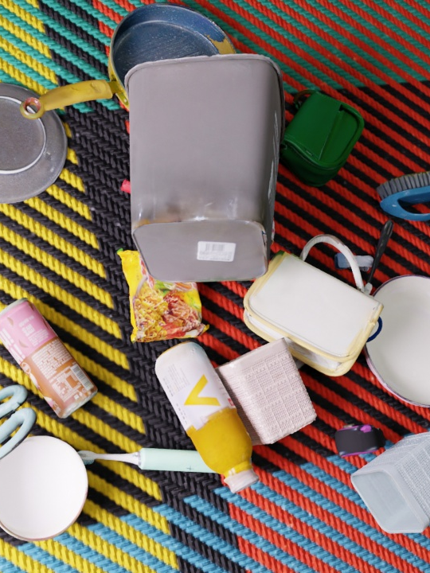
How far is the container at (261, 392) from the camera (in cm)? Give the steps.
Opposite edges: (248, 352), (289, 435)
True size ≈ 11.8 cm
Size in the image = √((289 - 248)² + (435 - 352)²) = 93 px
Focal length ≈ 730 px
Depth = focal length · true size / size in the image = 730 · 11.8 / 93 = 92.6 cm
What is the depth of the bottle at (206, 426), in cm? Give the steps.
Opposite edges: (172, 347), (246, 487)
True size ≈ 19.5 cm
Size in the image = √((246 - 172)² + (487 - 347)²) = 158 px
Depth = focal length · true size / size in the image = 730 · 19.5 / 158 = 90.1 cm
